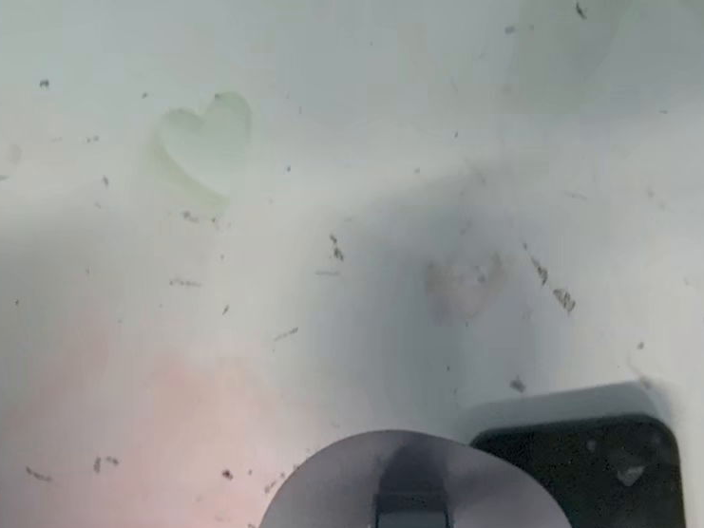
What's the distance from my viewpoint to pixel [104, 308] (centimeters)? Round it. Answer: 24
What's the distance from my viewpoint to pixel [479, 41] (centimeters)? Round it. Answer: 23
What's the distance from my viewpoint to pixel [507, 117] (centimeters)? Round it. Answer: 23
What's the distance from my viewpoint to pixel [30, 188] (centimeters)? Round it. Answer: 25
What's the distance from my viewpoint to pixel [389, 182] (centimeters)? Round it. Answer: 23
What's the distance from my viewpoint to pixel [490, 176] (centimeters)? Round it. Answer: 23
